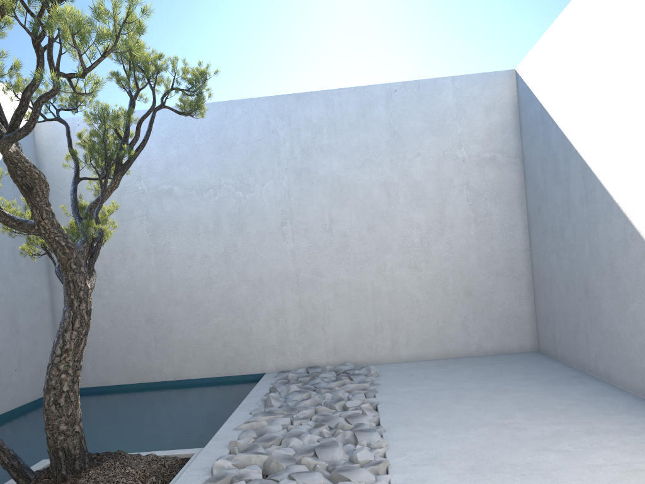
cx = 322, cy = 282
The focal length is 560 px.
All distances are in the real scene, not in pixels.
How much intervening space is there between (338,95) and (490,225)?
1966 mm

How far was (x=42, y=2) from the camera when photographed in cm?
180

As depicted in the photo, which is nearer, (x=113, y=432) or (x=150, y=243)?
(x=113, y=432)

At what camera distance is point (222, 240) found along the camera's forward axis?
5.61 metres

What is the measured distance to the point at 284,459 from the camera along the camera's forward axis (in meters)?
2.89

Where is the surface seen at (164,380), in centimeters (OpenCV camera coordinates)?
(-161, 100, 568)

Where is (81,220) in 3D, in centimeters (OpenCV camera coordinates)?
(-130, -33, 300)

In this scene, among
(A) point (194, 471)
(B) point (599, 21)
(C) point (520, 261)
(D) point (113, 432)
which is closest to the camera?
(A) point (194, 471)

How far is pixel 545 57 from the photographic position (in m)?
4.60

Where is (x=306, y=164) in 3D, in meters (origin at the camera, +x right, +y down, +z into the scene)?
(-0.16, -1.18, 5.54)

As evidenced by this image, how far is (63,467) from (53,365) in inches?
19.4

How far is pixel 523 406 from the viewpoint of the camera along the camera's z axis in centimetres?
356

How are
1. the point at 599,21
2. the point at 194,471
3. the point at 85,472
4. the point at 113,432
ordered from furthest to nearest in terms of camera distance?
the point at 113,432, the point at 599,21, the point at 194,471, the point at 85,472

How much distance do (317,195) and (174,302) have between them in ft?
5.93

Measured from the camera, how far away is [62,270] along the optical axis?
9.05 ft

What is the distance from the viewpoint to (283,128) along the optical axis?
18.2 ft

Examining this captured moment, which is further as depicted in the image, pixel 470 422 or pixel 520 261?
pixel 520 261

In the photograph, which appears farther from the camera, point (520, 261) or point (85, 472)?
point (520, 261)

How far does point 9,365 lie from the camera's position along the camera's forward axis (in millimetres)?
4943

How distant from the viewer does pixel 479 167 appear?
545 centimetres

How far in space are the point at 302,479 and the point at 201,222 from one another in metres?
3.59

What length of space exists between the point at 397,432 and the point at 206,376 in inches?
114

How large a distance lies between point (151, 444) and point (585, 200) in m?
3.49
